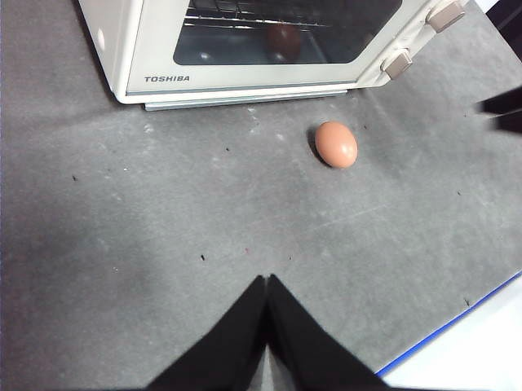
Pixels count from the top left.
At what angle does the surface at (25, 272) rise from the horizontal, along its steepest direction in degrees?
Roughly 0°

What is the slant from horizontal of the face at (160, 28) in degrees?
Roughly 88°

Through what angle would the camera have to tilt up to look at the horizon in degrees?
Roughly 53°

